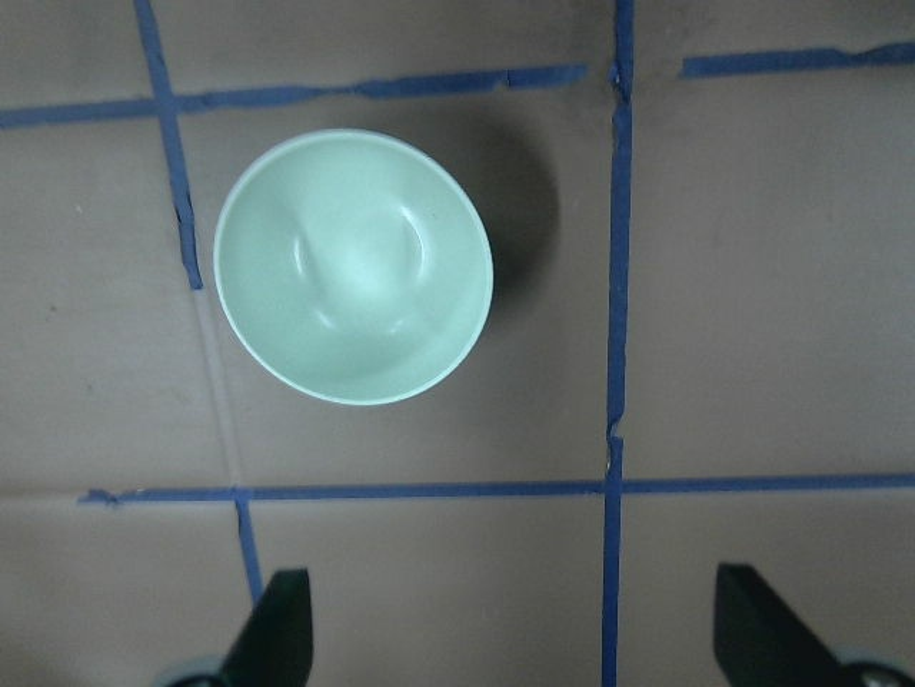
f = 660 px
- the green bowl at (353,258) fingertip range: 24.4 cm
